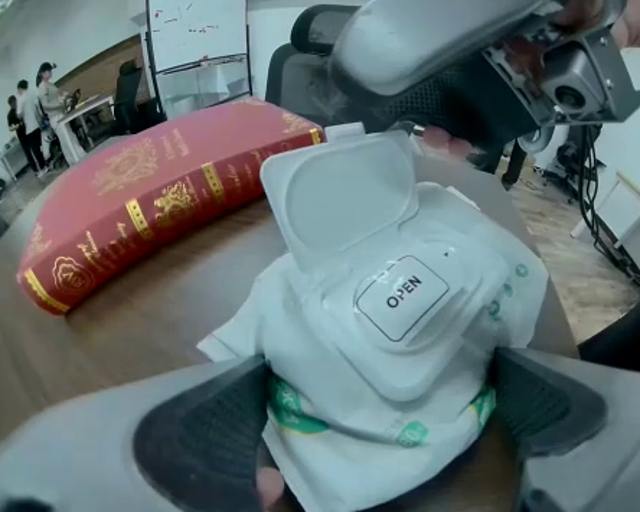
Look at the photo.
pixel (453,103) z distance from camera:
10 cm
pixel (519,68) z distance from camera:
8 cm
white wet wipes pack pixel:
(450,264)
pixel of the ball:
can't see any ball
